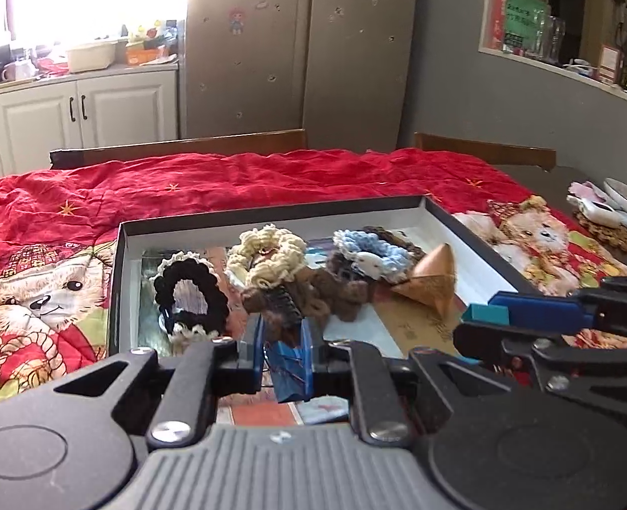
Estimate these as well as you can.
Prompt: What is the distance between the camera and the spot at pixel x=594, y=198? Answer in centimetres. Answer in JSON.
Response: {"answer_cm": 60.7}

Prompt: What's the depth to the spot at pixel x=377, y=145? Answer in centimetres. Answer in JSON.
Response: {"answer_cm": 153.9}

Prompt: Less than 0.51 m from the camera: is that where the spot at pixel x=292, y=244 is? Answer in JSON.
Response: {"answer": true}

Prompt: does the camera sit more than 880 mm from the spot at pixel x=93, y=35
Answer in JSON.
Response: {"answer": true}

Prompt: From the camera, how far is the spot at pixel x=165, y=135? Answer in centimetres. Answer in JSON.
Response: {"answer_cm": 152.3}

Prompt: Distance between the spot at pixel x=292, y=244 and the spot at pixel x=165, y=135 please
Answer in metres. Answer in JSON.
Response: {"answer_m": 1.516}

